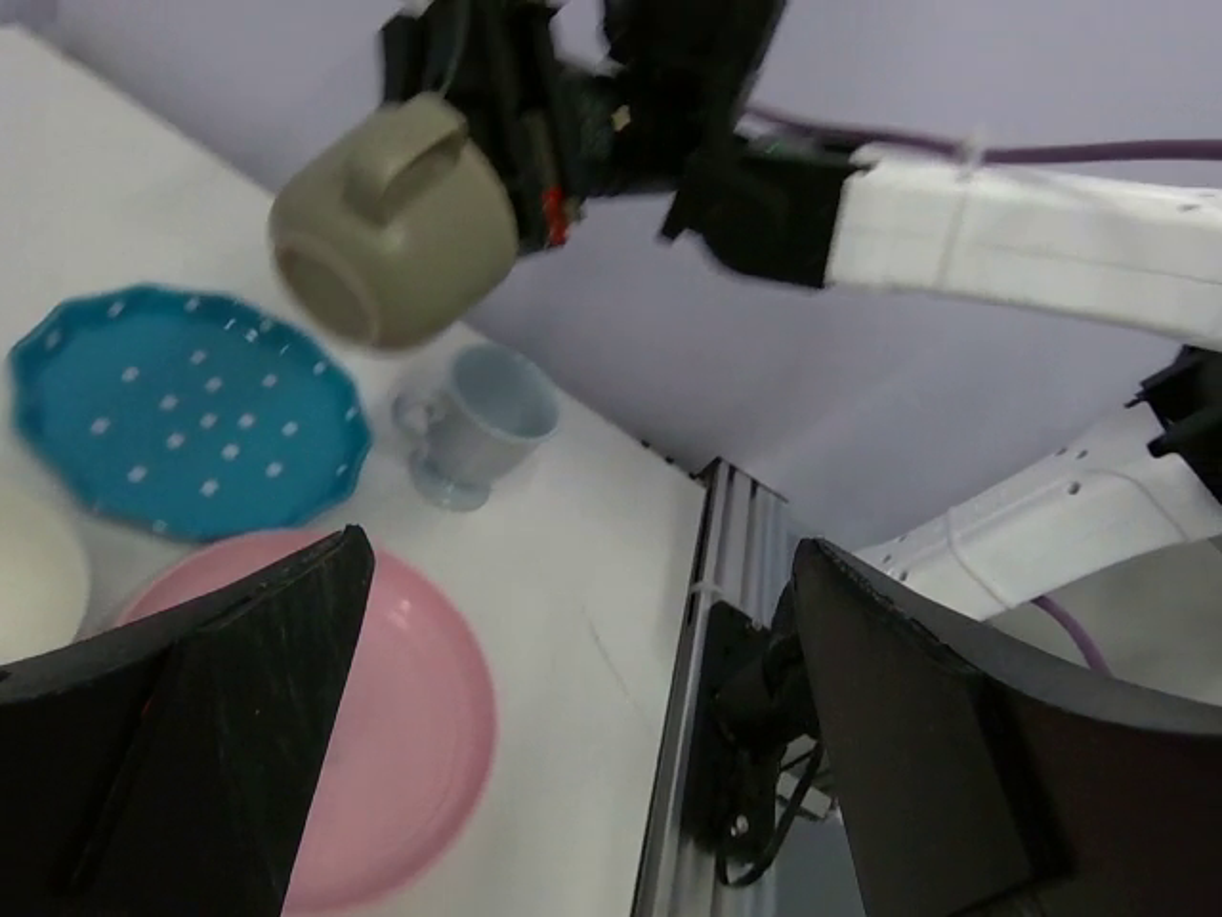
Sliding the mug at pixel <461, 419> over to the pink plate at pixel <409, 755> would move it in the image in this vertical direction: down.
The direction the pink plate at pixel <409, 755> must move sideways to be horizontally centred in the image is right.
